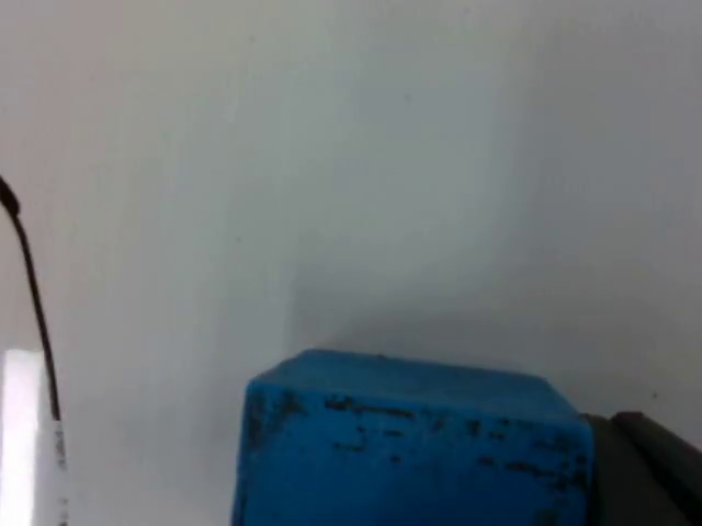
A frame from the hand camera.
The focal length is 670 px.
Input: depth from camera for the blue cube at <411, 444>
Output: 9.4 centimetres
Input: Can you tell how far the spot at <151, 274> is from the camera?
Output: 15.3 centimetres
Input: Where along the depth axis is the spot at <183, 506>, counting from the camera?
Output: 15.2 centimetres
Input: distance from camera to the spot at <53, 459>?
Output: 15.6 centimetres
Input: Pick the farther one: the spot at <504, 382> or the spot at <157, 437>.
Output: The spot at <157, 437>
